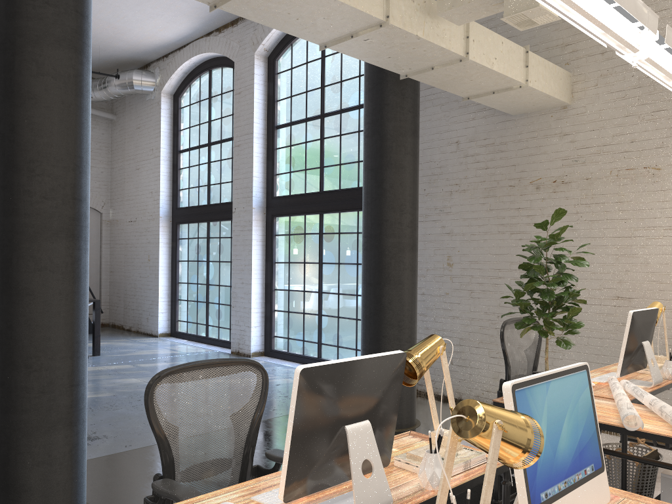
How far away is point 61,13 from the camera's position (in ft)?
10.4

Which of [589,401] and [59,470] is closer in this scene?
[589,401]

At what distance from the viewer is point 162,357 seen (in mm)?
8976

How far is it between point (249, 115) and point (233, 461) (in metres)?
7.35

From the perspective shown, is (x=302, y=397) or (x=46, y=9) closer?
(x=302, y=397)

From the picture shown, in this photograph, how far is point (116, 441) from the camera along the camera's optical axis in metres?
4.81

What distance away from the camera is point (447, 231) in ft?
21.1

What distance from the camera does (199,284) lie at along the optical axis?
1074 centimetres

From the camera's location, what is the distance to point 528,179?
575 cm

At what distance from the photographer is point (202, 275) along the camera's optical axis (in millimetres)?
10696

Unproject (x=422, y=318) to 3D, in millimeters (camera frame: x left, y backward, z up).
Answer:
(-996, -6667, -660)

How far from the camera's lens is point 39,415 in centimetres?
312

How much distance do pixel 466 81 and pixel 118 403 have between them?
4.65m

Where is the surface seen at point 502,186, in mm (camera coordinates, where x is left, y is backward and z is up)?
(-1703, -5956, 767)

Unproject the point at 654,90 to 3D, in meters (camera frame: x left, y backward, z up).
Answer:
(-2.70, -4.94, 1.44)

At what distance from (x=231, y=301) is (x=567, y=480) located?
8175 mm

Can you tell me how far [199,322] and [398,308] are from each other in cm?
635

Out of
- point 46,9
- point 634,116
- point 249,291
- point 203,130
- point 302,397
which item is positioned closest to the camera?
point 302,397

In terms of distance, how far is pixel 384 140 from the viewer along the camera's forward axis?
526 centimetres

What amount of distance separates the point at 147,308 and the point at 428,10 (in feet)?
30.2

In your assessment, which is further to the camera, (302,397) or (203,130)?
(203,130)

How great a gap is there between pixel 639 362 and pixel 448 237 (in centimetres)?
291

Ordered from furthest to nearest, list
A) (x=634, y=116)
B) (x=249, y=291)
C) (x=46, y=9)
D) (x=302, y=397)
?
1. (x=249, y=291)
2. (x=634, y=116)
3. (x=46, y=9)
4. (x=302, y=397)
